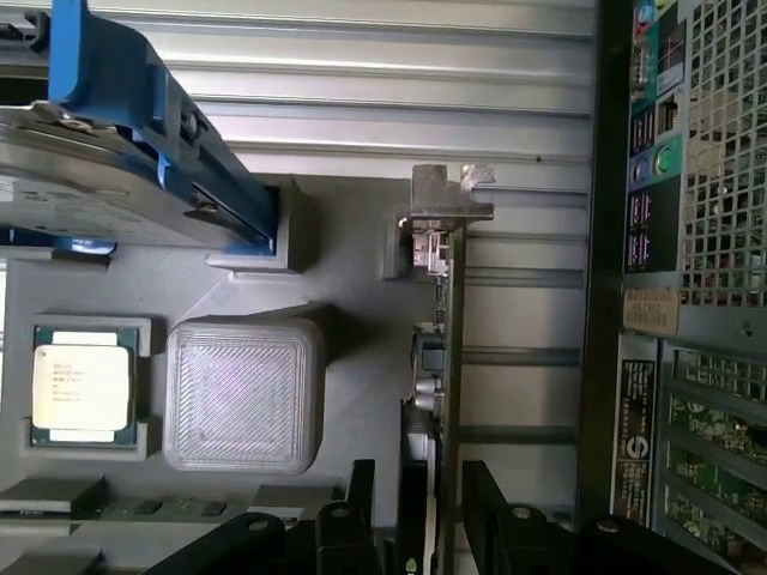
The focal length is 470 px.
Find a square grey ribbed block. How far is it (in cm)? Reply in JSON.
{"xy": [242, 393], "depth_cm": 8.5}
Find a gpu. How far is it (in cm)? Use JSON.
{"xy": [445, 346], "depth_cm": 15.5}
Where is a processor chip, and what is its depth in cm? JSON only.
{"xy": [82, 386], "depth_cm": 20.9}
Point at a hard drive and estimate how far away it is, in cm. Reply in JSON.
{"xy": [120, 144], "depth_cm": 8.8}
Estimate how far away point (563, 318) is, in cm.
23.7
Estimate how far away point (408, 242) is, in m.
0.193
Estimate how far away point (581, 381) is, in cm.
22.1
